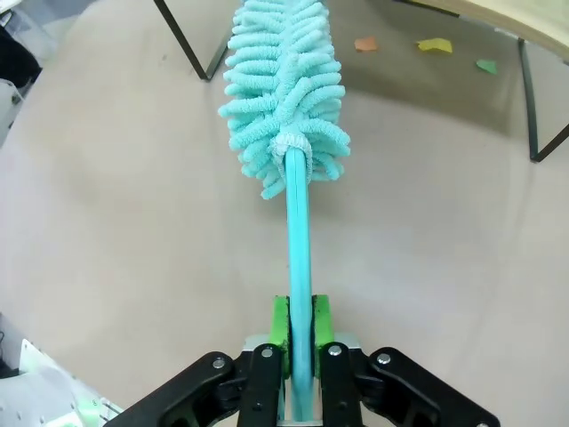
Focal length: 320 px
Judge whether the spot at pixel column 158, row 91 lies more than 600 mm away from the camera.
no

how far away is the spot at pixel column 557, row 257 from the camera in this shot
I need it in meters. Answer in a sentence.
Measured from the camera, the spot at pixel column 557, row 257 is 0.251 m away.

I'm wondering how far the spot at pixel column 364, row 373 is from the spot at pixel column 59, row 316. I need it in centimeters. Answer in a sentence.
The distance of the spot at pixel column 59, row 316 from the spot at pixel column 364, row 373 is about 38.5 cm.

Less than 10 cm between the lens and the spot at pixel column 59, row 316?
no

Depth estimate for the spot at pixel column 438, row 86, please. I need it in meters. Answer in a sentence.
The camera is separated from the spot at pixel column 438, row 86 by 0.315 m.

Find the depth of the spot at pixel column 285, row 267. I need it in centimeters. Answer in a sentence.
Relative to the camera, the spot at pixel column 285, row 267 sits at a depth of 29.5 cm.

